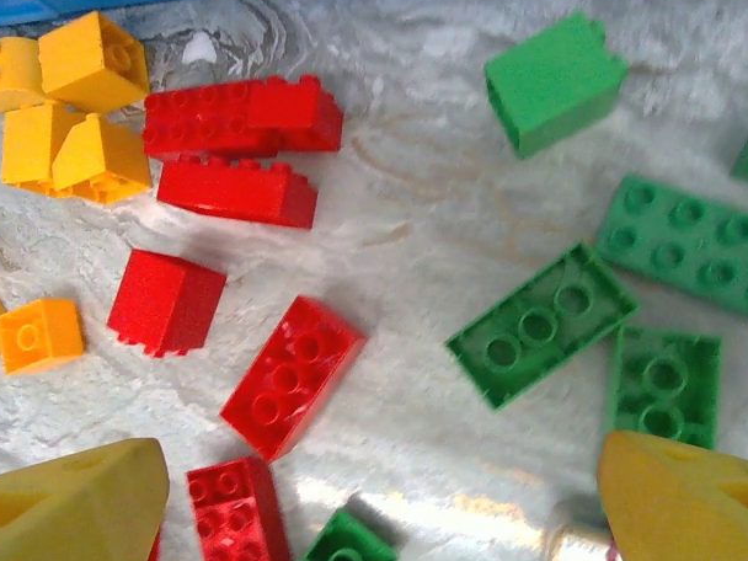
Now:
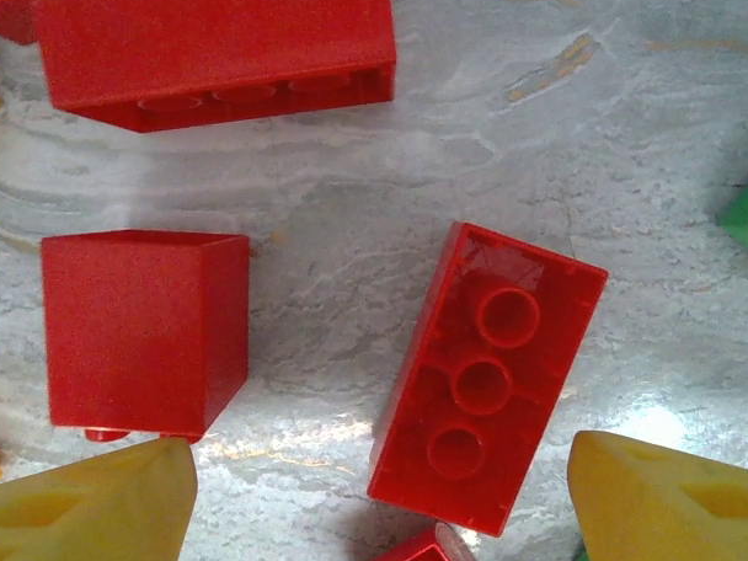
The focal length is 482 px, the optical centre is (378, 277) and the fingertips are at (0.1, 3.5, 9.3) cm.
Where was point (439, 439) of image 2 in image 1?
[258, 400]
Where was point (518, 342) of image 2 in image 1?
[305, 360]
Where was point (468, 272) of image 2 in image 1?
[295, 320]
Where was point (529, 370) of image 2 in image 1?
[310, 378]
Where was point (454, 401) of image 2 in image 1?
[270, 383]
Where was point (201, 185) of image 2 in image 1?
[216, 246]
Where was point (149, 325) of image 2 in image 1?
[157, 298]
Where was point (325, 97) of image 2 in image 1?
[275, 220]
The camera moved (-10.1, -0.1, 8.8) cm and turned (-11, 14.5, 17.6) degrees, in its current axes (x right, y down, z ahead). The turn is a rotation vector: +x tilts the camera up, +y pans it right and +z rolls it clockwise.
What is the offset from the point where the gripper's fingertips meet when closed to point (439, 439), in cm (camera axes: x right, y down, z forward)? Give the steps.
Match in image 1: (258, 400)
Lens distortion: small
With the camera's turn undone = (258, 400) rotated by (11, -14.5, -17.6) degrees = (159, 363)
Shift in x = 159 − 439 = -280 px
Pixels from centre = 159 − 378 = -219 px
Depth = (focal length × move right − pixels from centre × move ahead) / shift = (482 × (-10.1) − (-219) × 8.8) / (-280) = (-4868.2 − (-1927.2)) / (-280) = -2941 / (-280) = 10.5 cm
Right of the camera = (x − centre x) × depth / focal length = (439 − 378) × 10.5 / 482 = 1.3 cm
Down from the camera = (y − centre y) × depth / focal length = (439 − 277) × 10.5 / 482 = 3.5 cm
From the fingertips = (right, down, depth) − fingertips = (1.3, 3.5, 10.5) − (0.1, 3.5, 9.3) = (1.2, 0.0, 1.2) cm
Between the fingers? maybe
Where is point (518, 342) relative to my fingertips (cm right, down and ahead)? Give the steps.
Match in image 1: (305, 360)
Lens distortion: small
With the camera's turn undone = (305, 360) rotated by (11, -14.5, -17.6) degrees = (193, 308)
Shift in x = 193 − 518 = -325 px
Pixels from centre = 193 − 378 = -185 px
Depth = (focal length × move right − pixels from centre × move ahead) / shift = (482 × (-10.1) − (-185) × 8.8) / (-325) = (-4868.2 − (-1628)) / (-325) = -3240.2 / (-325) = 10.0 cm
Right of the camera = (x − centre x) × depth / focal length = (518 − 378) × 10.0 / 482 = 2.9 cm
Down from the camera = (y − centre y) × depth / focal length = (342 − 277) × 10.0 / 482 = 1.3 cm
From the fingertips = (right, down, depth) − fingertips = (2.9, 1.3, 10.0) − (0.1, 3.5, 9.3) = (2.8, -2.2, 0.7) cm
Between the fingers? no
